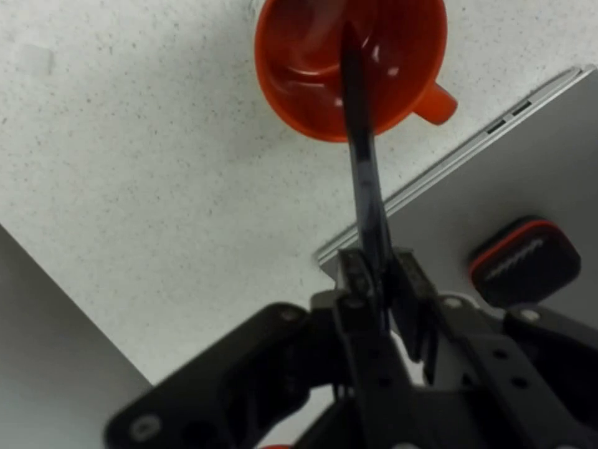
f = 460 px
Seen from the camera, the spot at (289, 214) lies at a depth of 35 cm.
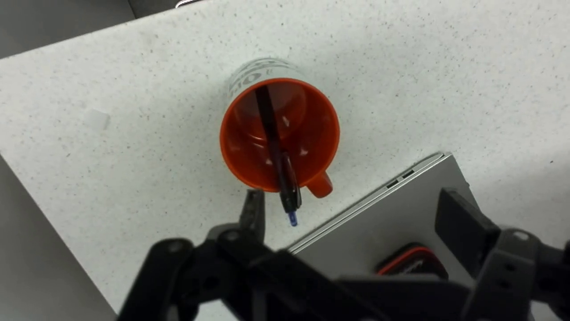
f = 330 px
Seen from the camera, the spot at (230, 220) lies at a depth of 36 cm.
